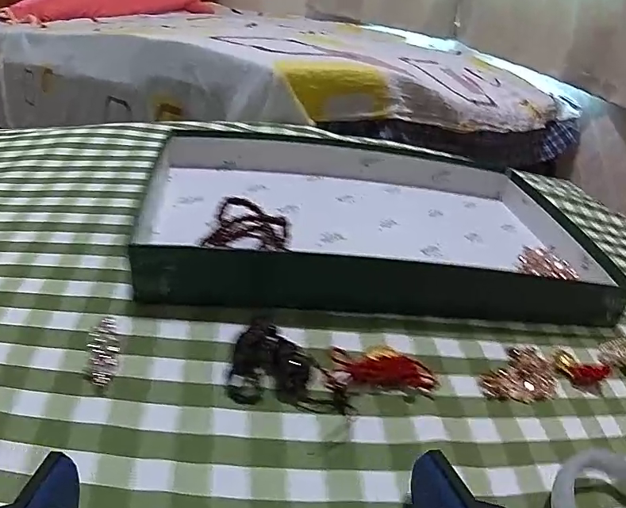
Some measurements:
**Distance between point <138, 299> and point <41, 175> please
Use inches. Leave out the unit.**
8.8

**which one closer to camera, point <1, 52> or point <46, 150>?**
point <46, 150>

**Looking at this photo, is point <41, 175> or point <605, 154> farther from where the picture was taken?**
point <605, 154>

